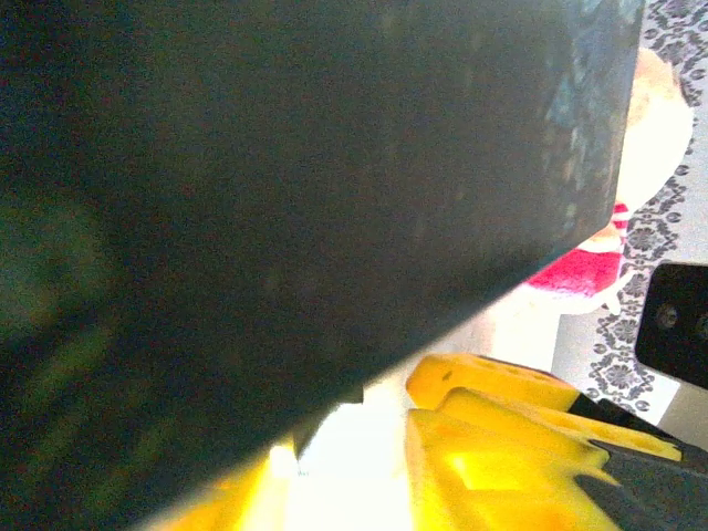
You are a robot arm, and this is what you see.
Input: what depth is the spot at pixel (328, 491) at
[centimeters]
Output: Its depth is about 16.2 cm.
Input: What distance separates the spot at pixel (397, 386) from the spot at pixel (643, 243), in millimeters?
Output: Approximately 510 mm.
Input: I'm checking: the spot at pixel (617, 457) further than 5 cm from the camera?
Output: yes
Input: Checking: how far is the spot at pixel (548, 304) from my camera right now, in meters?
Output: It's roughly 0.314 m from the lens.
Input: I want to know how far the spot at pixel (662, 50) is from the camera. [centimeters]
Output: 55.6 cm from the camera.
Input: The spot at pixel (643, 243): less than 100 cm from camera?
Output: yes
